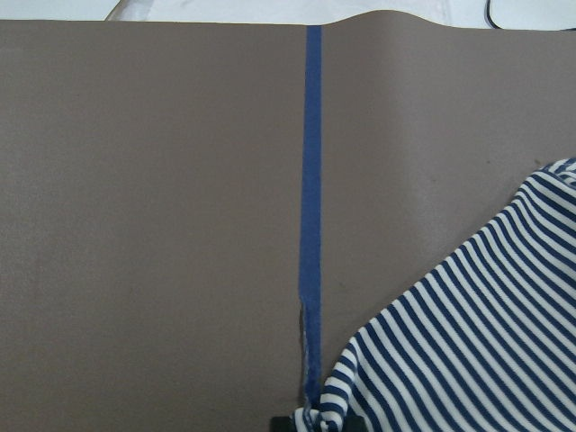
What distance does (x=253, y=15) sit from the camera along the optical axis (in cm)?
46.5

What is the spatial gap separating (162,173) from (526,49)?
0.245m

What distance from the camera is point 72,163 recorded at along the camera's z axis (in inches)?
9.01

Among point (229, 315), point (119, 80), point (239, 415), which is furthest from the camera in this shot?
point (119, 80)

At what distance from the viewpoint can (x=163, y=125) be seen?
0.243 meters

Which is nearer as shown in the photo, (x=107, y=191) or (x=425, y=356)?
(x=425, y=356)

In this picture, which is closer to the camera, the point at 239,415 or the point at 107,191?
the point at 239,415

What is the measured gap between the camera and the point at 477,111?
0.804 ft

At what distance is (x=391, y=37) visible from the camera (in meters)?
0.277

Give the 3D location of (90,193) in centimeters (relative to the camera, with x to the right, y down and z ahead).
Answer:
(-10.3, -1.3, 21.8)

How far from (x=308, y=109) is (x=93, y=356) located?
0.170 meters

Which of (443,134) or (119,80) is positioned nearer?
(443,134)

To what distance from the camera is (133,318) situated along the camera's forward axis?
0.183m

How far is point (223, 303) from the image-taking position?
18.6 centimetres

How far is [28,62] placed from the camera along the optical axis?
0.273 meters

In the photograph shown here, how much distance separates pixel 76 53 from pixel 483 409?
0.307m

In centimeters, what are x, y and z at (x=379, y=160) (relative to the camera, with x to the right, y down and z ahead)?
(4.9, -3.1, 22.7)

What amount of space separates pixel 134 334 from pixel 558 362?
0.176m

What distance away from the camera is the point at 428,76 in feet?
0.854

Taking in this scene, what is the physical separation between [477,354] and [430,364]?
21 mm

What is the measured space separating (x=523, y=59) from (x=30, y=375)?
32.1 centimetres

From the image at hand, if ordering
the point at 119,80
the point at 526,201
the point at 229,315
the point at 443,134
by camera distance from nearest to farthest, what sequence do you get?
the point at 229,315
the point at 526,201
the point at 443,134
the point at 119,80

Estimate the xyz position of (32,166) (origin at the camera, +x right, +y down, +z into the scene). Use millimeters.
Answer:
(-140, -28, 228)
